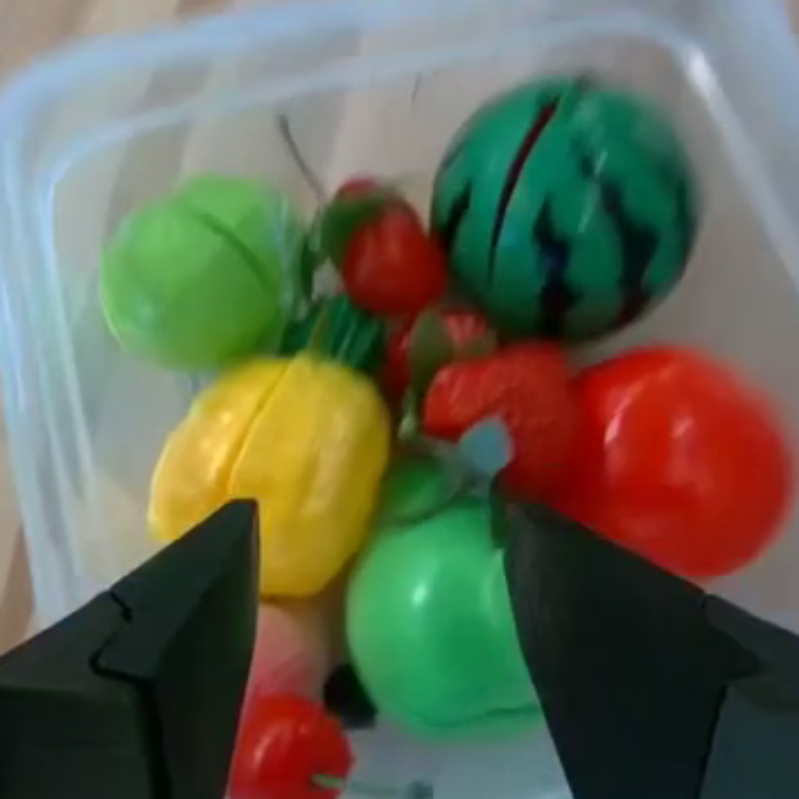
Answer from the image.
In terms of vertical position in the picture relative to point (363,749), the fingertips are further up.
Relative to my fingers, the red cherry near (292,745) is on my left.
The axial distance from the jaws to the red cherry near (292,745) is 1.4 centimetres.
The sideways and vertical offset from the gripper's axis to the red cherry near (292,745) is 1.8 centimetres to the left and 5.4 centimetres down.
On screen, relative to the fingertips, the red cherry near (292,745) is lower.
